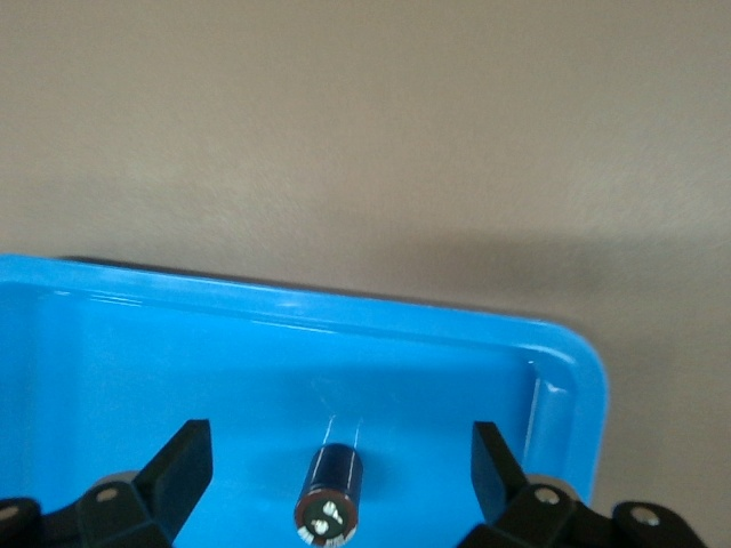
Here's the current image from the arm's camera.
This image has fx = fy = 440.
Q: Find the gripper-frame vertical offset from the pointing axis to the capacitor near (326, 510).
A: Down by 1.9 in.
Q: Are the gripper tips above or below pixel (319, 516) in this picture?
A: Above.
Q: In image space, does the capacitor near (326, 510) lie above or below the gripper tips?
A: Below.
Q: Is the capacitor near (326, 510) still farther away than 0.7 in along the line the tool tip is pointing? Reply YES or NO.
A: YES.
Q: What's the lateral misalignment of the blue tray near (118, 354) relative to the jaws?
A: Left by 5.2 in.
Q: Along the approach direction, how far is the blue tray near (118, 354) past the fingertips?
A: 3.4 in.
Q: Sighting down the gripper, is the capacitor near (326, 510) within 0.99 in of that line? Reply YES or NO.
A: NO.
